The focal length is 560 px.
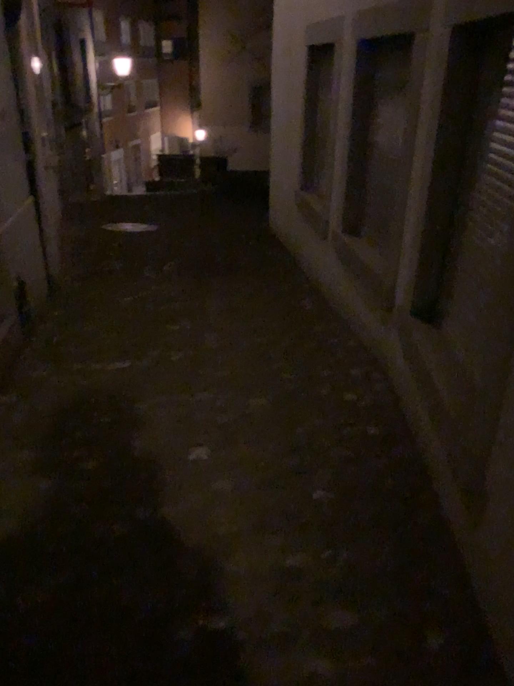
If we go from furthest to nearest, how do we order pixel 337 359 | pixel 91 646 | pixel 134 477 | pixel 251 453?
1. pixel 337 359
2. pixel 251 453
3. pixel 134 477
4. pixel 91 646

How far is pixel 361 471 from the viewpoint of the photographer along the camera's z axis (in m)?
2.24

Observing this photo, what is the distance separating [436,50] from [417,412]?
144 centimetres

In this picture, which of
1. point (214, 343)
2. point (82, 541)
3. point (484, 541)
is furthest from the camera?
point (214, 343)

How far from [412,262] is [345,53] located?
1.77 metres

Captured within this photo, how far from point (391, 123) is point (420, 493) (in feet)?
6.75

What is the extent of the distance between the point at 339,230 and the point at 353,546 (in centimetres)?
250

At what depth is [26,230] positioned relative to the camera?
140 inches

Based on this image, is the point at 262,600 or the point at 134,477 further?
the point at 134,477

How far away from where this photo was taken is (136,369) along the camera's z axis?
10.3 feet

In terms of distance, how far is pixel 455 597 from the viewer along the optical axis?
1.62m

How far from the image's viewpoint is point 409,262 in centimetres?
251

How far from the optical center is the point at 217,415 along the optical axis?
8.77ft

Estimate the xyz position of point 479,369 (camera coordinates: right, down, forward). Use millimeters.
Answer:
(767, 118, 1921)

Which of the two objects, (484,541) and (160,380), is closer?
(484,541)

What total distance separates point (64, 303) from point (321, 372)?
2.12 meters

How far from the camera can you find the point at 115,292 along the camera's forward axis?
14.7ft

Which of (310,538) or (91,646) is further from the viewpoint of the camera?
(310,538)

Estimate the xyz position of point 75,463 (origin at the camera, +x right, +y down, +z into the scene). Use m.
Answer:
(-0.74, 0.52, 2.28)

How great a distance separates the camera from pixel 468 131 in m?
2.11

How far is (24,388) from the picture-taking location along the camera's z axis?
9.53 feet

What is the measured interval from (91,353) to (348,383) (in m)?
1.52

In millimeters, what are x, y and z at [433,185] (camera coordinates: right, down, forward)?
(745, -631, 2344)
